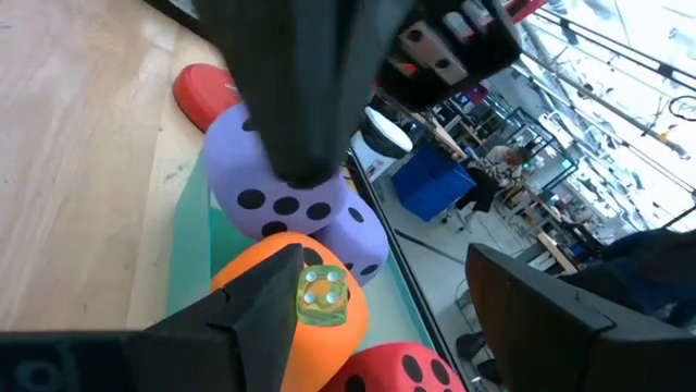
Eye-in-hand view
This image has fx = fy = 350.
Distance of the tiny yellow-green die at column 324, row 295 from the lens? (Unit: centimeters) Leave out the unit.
10.1

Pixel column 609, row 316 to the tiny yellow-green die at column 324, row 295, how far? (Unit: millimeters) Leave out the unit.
67

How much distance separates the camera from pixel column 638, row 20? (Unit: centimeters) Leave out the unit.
364.3

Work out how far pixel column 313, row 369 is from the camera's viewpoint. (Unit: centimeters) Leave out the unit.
17.1

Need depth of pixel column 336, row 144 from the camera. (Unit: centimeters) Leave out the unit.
8.3

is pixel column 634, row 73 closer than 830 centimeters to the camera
Yes.

